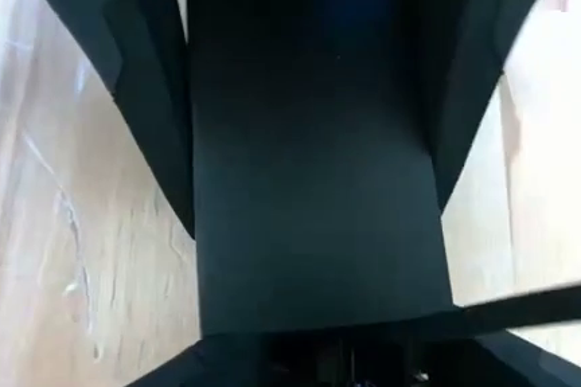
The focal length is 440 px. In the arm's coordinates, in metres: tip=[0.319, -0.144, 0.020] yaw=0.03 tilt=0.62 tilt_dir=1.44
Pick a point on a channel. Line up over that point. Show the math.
Channel: pixel (319, 169)
Spot straight below the gripper: (336, 316)
Error right in the image ≈ -0.008 m
Error up in the image ≈ 0.025 m
Image right, in the arm's axes = (cos(yaw), sin(yaw)) = (cos(0.03), sin(0.03)) = (1.000, 0.030)
Image up, in the arm's axes = (-sin(yaw), cos(yaw)) = (-0.030, 1.000)
Move = error right × image right + error up × image up = -0.008 × (1.000, 0.030) + 0.025 × (-0.030, 1.000) = (-0.009, 0.025) m
Goal = tip + move = (0.319, -0.144) + (-0.009, 0.025) = (0.310, -0.119) m
Length of the move = √((-0.009)² + 0.025²) = 0.027 m
Lined up before the move (within 0.02 m)? 0.027 ≥ 0.02, so no
